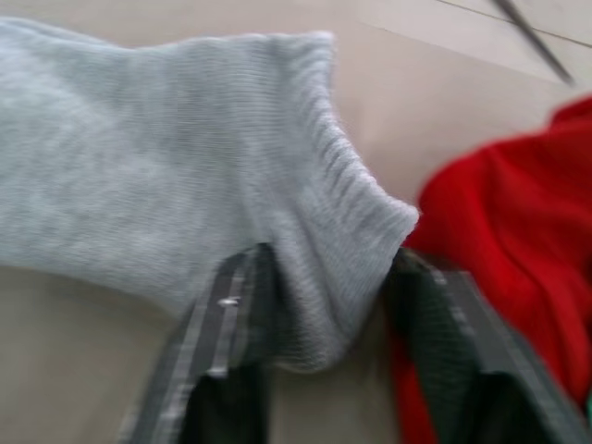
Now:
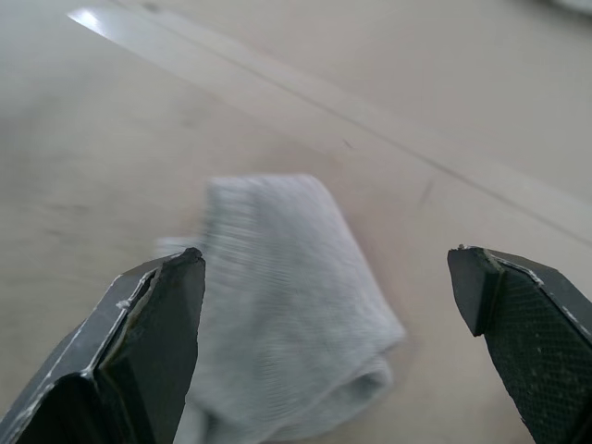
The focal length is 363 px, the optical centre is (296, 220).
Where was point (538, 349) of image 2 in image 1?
on the gripper
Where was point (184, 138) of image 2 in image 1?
out of view
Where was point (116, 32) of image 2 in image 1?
out of view
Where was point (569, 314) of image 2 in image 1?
on the gripper
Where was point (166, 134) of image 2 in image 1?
out of view
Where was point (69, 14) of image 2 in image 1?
out of view
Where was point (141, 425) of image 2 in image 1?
on the gripper
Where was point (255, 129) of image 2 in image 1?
out of view
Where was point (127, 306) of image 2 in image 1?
on the gripper
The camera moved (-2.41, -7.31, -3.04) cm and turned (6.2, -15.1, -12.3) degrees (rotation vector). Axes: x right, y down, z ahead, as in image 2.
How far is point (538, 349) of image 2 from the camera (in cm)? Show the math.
Match in image 1: it moves with the camera, so can't triangulate
Depth ~ 6.9 cm
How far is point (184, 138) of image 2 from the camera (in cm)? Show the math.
Match in image 1: out of view, so can't triangulate
Depth ~ 23.1 cm
